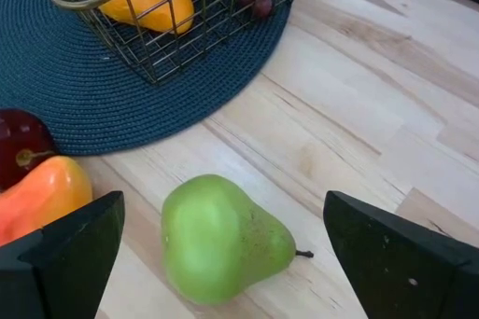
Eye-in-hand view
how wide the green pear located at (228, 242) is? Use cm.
around 6.7 centimeters
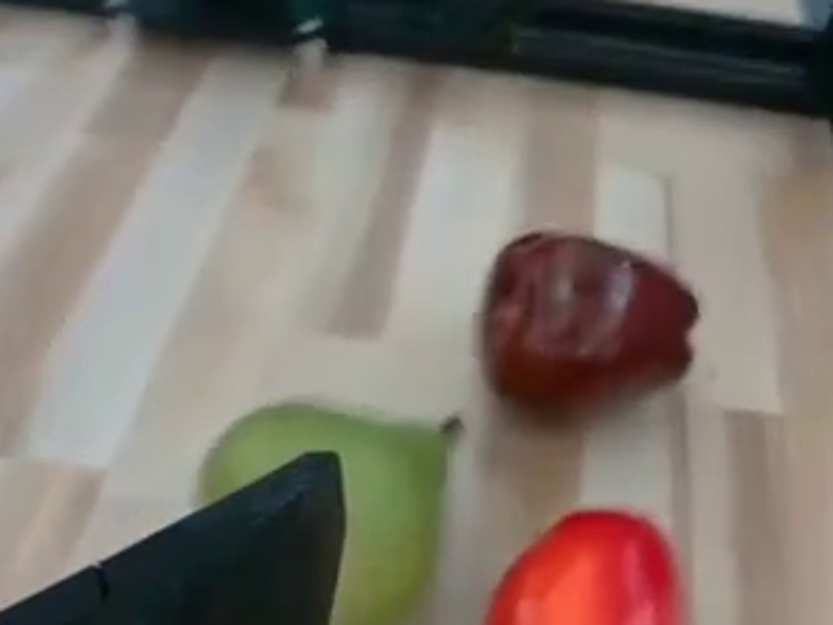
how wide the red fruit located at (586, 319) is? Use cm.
around 8.4 centimeters
